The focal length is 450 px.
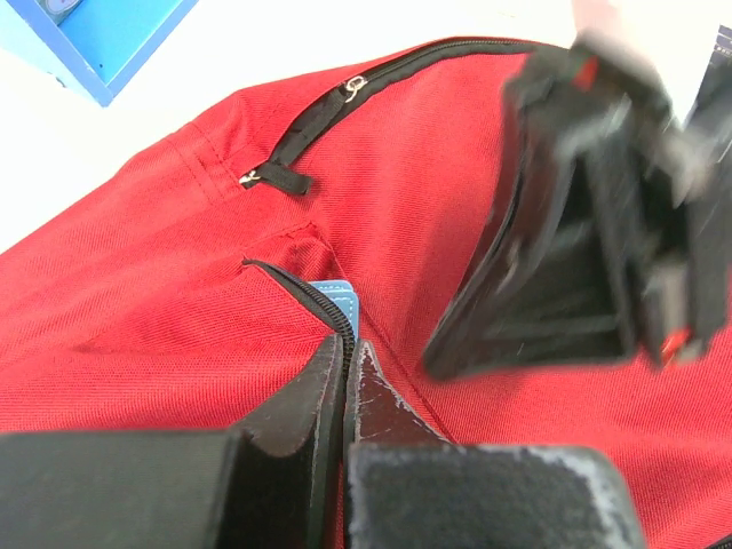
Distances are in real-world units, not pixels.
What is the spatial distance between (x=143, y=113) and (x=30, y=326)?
164mm

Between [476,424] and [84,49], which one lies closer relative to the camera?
[476,424]

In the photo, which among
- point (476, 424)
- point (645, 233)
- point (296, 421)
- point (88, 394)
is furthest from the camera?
point (476, 424)

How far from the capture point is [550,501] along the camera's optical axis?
3.1 cm

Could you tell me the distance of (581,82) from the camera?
11.4cm

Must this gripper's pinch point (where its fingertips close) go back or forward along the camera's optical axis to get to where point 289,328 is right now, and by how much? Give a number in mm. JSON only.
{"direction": "forward", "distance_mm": 22}

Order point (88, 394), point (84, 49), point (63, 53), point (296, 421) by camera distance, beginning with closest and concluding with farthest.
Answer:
1. point (296, 421)
2. point (88, 394)
3. point (63, 53)
4. point (84, 49)

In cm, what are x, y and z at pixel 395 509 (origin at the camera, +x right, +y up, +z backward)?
(0.2, -1.6, -3.1)

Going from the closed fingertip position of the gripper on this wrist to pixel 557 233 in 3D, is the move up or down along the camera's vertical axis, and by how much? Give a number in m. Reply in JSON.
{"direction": "up", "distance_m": 0.038}

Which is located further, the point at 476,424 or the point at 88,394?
the point at 476,424

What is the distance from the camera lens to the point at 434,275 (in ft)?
0.740

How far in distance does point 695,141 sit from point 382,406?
88 mm

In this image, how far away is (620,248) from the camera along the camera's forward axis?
5.02 inches

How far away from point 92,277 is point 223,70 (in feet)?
0.584

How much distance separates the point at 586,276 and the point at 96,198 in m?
0.240

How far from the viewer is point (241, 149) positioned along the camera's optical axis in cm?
24.5

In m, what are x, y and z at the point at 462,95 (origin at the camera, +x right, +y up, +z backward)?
(0.049, 0.101, -0.246)

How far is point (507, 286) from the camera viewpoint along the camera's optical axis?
150 millimetres

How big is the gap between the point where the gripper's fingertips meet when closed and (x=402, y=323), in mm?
76

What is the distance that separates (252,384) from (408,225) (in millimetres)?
112

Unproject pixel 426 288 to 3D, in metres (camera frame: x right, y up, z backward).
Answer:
(0.026, -0.005, -0.225)

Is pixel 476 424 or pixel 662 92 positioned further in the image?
pixel 476 424

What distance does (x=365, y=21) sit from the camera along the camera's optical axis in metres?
0.330

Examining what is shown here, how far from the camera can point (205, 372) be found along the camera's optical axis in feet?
0.552

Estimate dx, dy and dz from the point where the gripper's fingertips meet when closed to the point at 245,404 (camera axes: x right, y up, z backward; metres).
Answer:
(-0.039, -0.022, -0.015)

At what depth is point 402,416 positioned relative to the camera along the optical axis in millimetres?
86

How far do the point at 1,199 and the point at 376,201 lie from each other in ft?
0.811
